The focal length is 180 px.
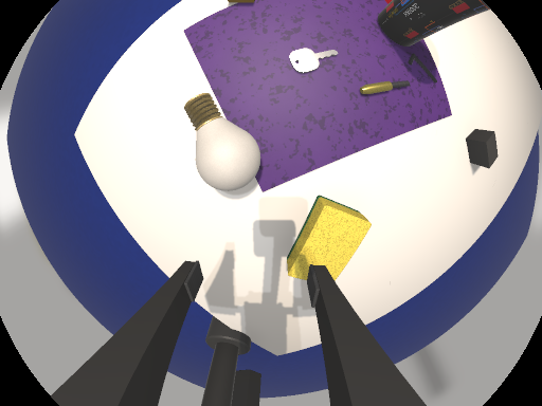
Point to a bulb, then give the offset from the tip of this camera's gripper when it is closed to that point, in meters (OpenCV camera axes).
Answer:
(221, 147), offset (-0.024, -0.077, 0.024)

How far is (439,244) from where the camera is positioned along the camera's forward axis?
8.12 inches

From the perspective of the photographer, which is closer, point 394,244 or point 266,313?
point 394,244

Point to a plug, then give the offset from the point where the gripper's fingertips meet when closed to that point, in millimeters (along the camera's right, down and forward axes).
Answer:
(382, 87), offset (119, -153, 36)

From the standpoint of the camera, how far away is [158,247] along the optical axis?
21.6 cm

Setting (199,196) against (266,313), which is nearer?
(199,196)

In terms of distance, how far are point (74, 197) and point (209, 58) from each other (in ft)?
5.999

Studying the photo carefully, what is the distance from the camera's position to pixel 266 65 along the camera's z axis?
13.8 centimetres

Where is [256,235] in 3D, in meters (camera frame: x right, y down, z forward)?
(-0.016, 0.036, 0.202)

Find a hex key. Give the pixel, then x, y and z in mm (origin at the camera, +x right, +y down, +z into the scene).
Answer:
(422, 66), at (180, -162, 117)

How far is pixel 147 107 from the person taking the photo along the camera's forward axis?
0.153 m

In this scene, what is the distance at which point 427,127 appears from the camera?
0.150 metres

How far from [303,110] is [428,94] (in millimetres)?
166

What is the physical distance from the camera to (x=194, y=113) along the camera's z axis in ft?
0.400

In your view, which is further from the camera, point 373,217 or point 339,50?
point 373,217

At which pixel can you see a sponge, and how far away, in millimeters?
(327, 238), 164 millimeters

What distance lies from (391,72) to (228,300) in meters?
0.368

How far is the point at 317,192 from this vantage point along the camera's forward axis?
0.183 m

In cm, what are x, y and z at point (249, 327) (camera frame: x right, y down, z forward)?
(-3.8, 22.1, 27.1)

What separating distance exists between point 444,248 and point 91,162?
58.9cm

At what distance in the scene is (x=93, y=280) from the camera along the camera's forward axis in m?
1.294
